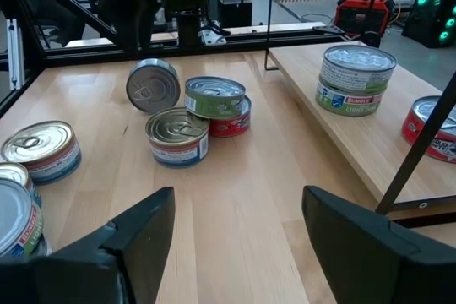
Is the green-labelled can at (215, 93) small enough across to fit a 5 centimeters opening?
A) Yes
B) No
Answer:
B
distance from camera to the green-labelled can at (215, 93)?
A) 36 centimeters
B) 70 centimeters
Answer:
A
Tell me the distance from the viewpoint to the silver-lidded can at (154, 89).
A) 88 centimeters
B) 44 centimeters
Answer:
B
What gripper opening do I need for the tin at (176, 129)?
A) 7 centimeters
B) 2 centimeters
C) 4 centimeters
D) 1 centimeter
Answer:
A
